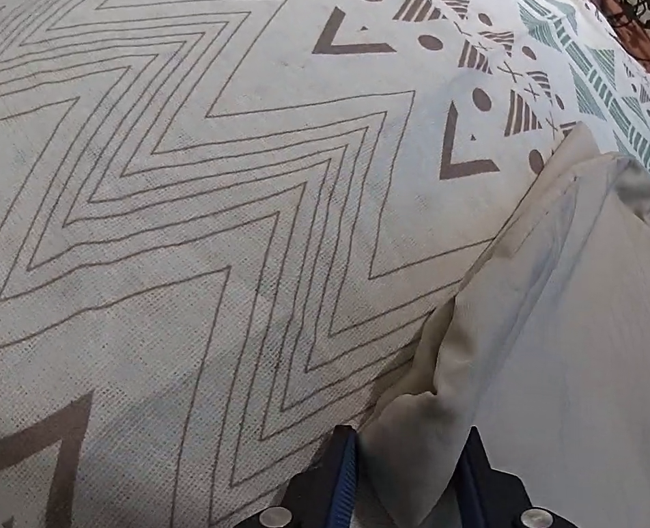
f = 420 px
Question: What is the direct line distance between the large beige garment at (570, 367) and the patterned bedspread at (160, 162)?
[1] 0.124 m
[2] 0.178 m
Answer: [2]

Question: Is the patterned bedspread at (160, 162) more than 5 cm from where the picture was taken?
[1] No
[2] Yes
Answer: [2]

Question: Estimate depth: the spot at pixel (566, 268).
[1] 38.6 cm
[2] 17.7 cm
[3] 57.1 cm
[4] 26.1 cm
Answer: [2]

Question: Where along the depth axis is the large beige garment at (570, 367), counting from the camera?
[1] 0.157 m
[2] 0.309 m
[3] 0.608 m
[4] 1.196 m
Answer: [1]

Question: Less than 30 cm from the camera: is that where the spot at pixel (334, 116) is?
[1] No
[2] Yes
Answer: [2]

